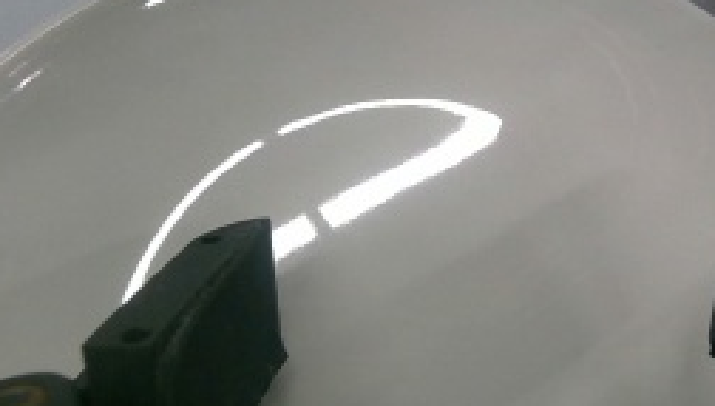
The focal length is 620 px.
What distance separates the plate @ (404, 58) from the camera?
about 5.3 inches
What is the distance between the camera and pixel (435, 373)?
about 4.8 inches
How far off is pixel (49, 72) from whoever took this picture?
about 4.7 inches
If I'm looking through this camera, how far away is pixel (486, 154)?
about 5.3 inches
